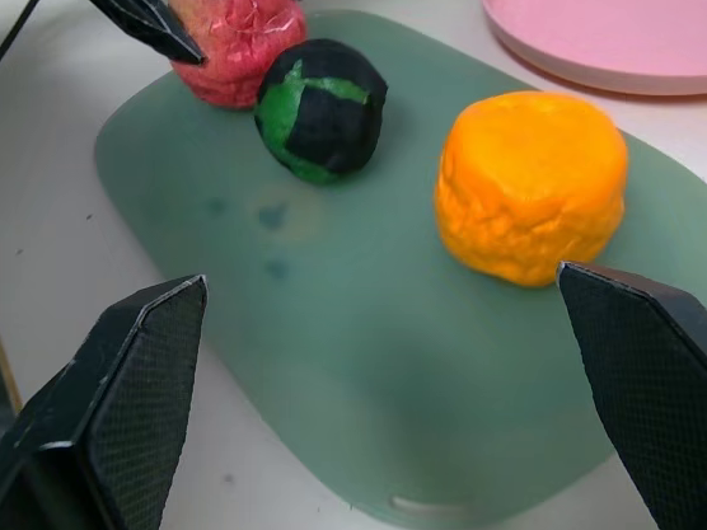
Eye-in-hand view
> Need depth of pixel (64, 71) from the camera. Tell me briefly.
It's roughly 336 millimetres from the lens.
> distance pixel (64, 71) and pixel (422, 42)
Tell me briefly.
Around 245 millimetres.
> Checking: how far is pixel (68, 149) from my camera right now? Tell me briefly.
Close to 284 millimetres.
> Estimate the depth separation of pixel (422, 42) relative to pixel (440, 329). Tell me briefly.
Roughly 116 millimetres farther from the camera.
> how far away is pixel (645, 148) from the camera in this shot
Tell me briefly.
Pixel (645, 148) sits about 228 millimetres away.
> distance camera pixel (483, 361)
Tell me briefly.
Its depth is about 176 millimetres.
